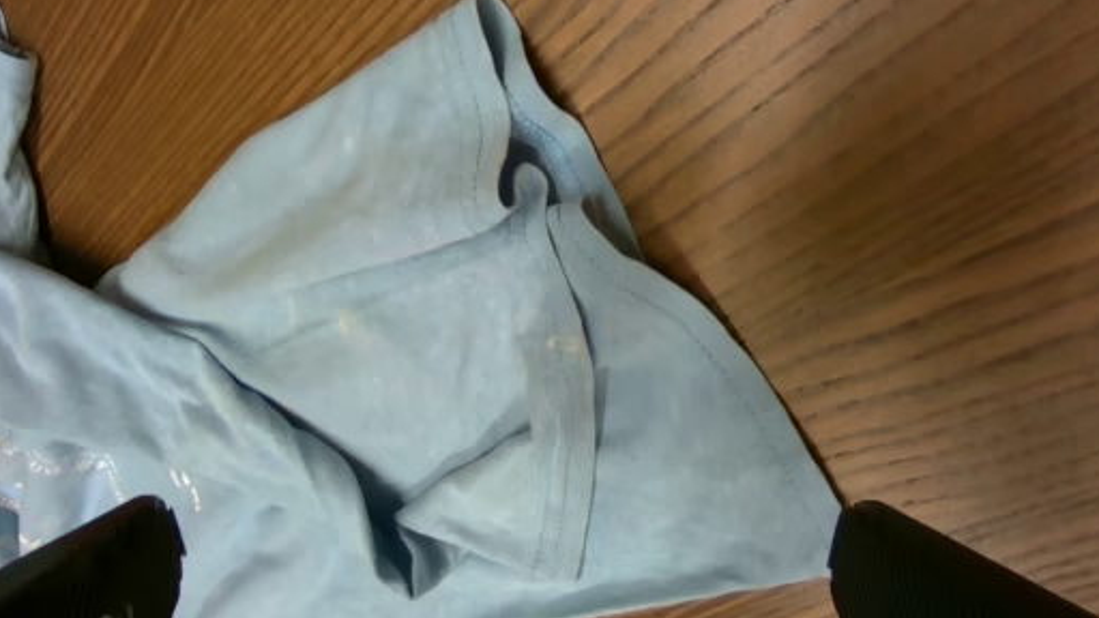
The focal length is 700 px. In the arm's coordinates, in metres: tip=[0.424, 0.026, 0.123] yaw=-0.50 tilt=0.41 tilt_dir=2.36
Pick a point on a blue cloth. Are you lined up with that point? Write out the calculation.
Blue cloth: at (460, 436)
Going straight down, the gripper lands at: (669, 278)
Gap right in the image ≈ -0.067 m
Gap up in the image ≈ -0.066 m
Image right, in the arm's axes = (cos(yaw), sin(yaw)) = (cos(-0.50), sin(-0.50)) = (0.878, -0.479)
Image up, in the arm's axes = (-sin(yaw), cos(yaw)) = (0.479, 0.878)
Move = gap right × image right + gap up × image up = -0.067 × (0.878, -0.479) + (-0.066) × (0.479, 0.878) = (-0.090, -0.026) m
Goal = tip + move = (0.424, 0.026) + (-0.090, -0.026) = (0.334, 0.000) m
Length of the move = √((-0.090)² + (-0.026)²) = 0.094 m
Lined up (within 0.02 m)? 0.094 ≥ 0.02, so no
